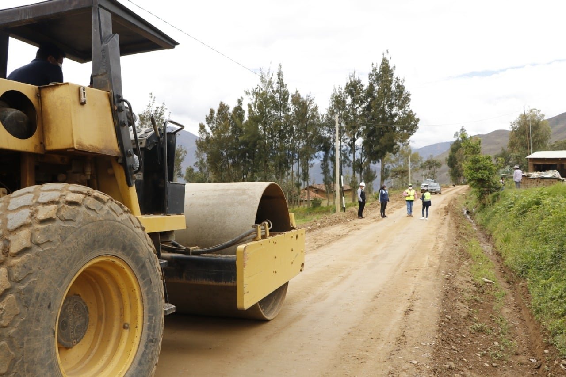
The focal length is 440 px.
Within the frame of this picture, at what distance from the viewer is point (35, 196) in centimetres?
219

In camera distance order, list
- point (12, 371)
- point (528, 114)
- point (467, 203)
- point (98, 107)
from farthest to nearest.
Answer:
point (528, 114) → point (467, 203) → point (98, 107) → point (12, 371)

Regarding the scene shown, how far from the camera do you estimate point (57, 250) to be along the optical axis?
2.13 m

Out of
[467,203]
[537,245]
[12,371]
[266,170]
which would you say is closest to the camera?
[12,371]

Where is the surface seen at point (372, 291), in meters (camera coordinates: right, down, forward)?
(1.47, 1.69, 7.28)

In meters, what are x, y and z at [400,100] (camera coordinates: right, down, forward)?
(11.06, -8.22, 41.72)

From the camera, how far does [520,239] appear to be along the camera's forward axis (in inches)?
421

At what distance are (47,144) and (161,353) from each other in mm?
2539

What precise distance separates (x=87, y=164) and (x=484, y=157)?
19839 mm

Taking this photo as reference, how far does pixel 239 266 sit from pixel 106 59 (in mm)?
1936

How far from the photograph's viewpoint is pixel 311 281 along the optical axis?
7.96 meters

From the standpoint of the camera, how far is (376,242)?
43.2ft

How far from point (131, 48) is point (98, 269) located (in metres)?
2.12

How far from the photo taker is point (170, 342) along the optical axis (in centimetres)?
461

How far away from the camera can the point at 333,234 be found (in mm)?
15414

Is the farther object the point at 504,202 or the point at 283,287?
the point at 504,202

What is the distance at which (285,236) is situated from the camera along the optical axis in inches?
198

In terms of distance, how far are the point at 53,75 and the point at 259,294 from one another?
253cm

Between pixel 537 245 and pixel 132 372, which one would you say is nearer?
pixel 132 372

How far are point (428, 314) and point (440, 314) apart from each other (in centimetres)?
19

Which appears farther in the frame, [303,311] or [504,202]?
[504,202]

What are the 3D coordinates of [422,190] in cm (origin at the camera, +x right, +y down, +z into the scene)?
(664, 11, 2116)

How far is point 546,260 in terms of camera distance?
7941 millimetres
